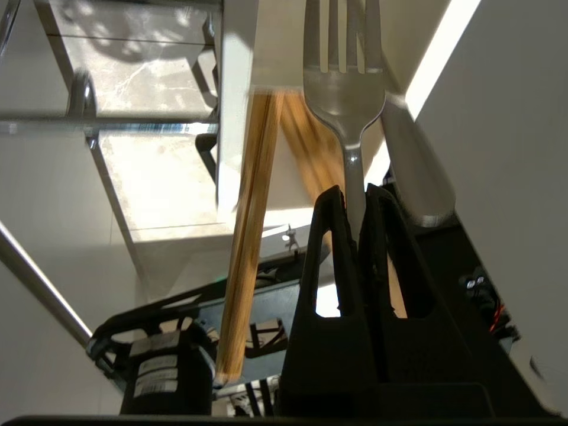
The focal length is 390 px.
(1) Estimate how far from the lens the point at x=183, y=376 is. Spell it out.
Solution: Four hundred twelve millimetres.
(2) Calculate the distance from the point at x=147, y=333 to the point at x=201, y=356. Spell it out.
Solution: Sixty-four millimetres.
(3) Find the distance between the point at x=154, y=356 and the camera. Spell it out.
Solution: Four hundred twenty-four millimetres.
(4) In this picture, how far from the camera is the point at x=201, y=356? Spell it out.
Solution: Four hundred forty-one millimetres.
